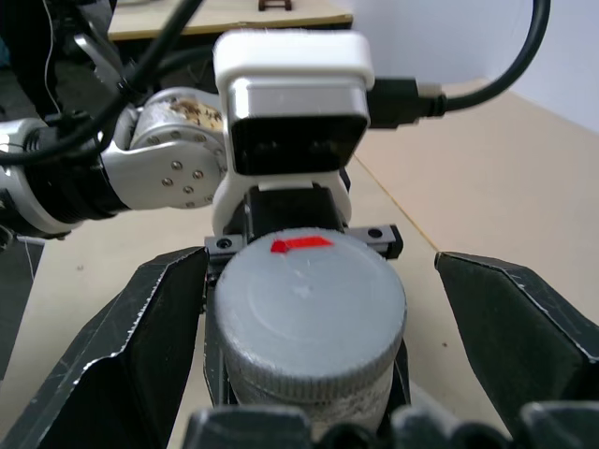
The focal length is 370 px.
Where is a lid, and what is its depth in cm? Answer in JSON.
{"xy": [309, 303], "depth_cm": 8.7}
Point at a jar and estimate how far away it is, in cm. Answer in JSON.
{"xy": [314, 398], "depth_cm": 7.5}
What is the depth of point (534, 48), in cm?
13.7
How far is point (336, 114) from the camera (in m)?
0.102
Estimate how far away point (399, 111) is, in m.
0.131
